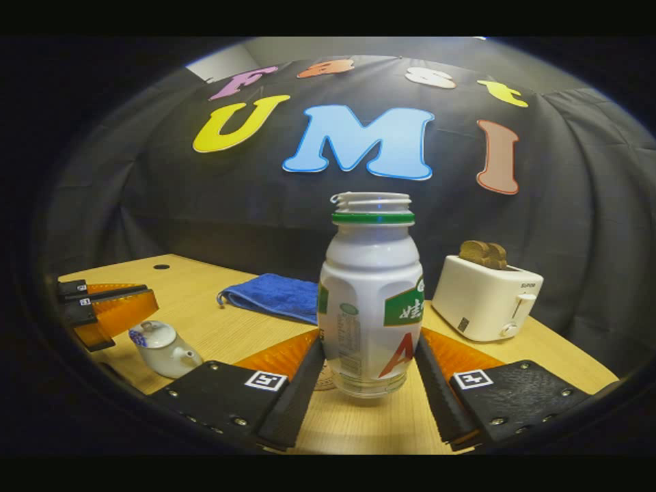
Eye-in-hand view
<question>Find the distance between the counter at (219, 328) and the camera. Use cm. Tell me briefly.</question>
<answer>Somewhere near 25.2 centimeters.</answer>
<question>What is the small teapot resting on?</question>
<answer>The wooden table</answer>
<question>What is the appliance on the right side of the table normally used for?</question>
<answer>Toasting bread</answer>
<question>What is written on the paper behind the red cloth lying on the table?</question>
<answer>The cloth is blue, not red</answer>
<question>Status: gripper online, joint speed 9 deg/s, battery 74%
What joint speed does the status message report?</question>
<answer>The reported joint speed is 9 deg/s.</answer>
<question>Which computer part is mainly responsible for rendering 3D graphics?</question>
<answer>The graphics card (GPU)</answer>
